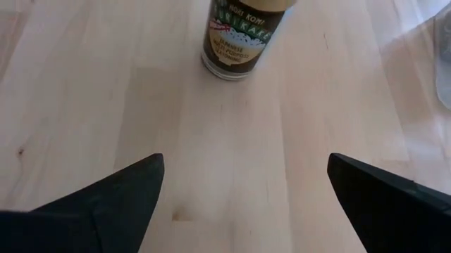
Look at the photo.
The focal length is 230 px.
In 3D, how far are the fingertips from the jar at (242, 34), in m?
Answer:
0.104 metres
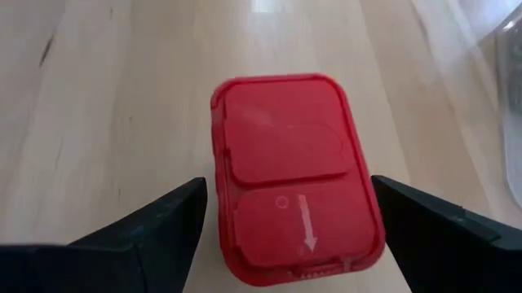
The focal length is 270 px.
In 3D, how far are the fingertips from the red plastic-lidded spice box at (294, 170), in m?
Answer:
0.036 metres
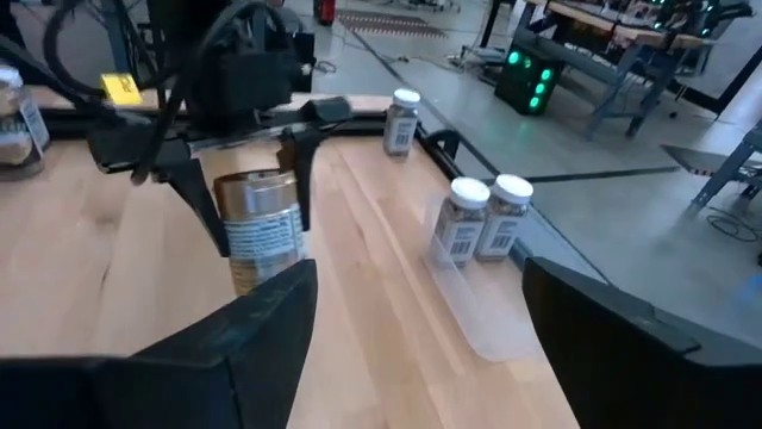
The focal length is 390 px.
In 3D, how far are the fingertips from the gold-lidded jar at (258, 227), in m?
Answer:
0.182 metres
